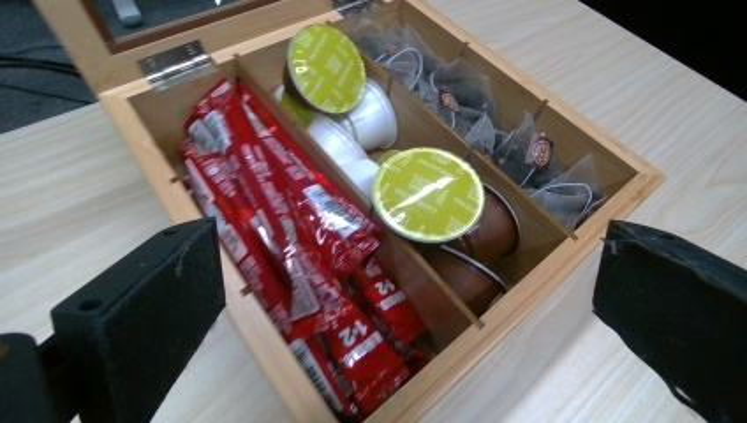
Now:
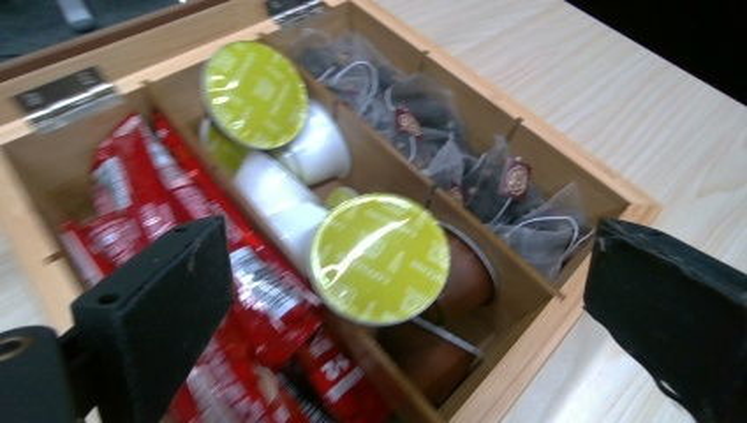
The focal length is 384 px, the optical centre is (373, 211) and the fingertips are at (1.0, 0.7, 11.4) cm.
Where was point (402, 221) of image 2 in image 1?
[447, 168]
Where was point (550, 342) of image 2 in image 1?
[564, 269]
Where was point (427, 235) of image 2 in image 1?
[466, 179]
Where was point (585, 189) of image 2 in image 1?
[600, 161]
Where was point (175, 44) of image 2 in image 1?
[259, 26]
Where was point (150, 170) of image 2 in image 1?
[245, 120]
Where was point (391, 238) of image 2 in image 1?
[438, 180]
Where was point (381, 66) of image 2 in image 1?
[426, 54]
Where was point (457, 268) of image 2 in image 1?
[487, 216]
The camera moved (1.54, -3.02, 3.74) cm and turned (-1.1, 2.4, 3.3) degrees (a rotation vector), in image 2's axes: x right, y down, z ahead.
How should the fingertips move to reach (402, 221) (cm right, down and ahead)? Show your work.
In image 1: (447, 168)
Lens distortion: small
With the camera's turn undone = (447, 168) rotated by (1.1, -2.4, -3.3) degrees = (428, 157)
Shift in y = 157 − 221 = -64 px
Pixels from centre = 157 − 211 = -54 px
Depth = (focal length × move down − pixels from centre × move ahead) ÷ shift = (384 × (-3.02) − (-54) × 3.74) ÷ (-64) = (-1159.68 − (-201.96)) ÷ (-64) = -957.72 ÷ (-64) = 15.0 cm
Right of the camera = (x − centre x) × depth ÷ focal length = (402 − 373) × 15.0 ÷ 384 = 1.1 cm
Down from the camera = (y − centre y) × depth ÷ focal length = (221 − 211) × 15.0 ÷ 384 = 0.4 cm
Offset = (right, down, depth) − fingertips = (1.1, 0.4, 15.0) − (1.0, 0.7, 11.4) = (0.1, -0.3, 3.6) cm
If I closed now, would that point be between the fingertips? no
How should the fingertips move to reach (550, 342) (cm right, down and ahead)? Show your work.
In image 1: (564, 269)
Lens distortion: small
With the camera's turn undone = (564, 269) rotated by (1.1, -2.4, -3.3) degrees = (547, 250)
Shift in y = 250 − 342 = -92 px
Pixels from centre = 250 − 211 = 39 px
Depth = (focal length × move down − pixels from centre × move ahead) ÷ shift = (384 × (-3.02) − 39 × 3.74) ÷ (-92) = (-1159.68 − 145.86) ÷ (-92) = -1305.54 ÷ (-92) = 14.2 cm
Right of the camera = (x − centre x) × depth ÷ focal length = (550 − 373) × 14.2 ÷ 384 = 6.5 cm
Down from the camera = (y − centre y) × depth ÷ focal length = (342 − 211) × 14.2 ÷ 384 = 4.8 cm
Offset = (right, down, depth) − fingertips = (6.5, 4.8, 14.2) − (1.0, 0.7, 11.4) = (5.5, 4.1, 2.8) cm
If I closed now, would that point be between the fingertips? no
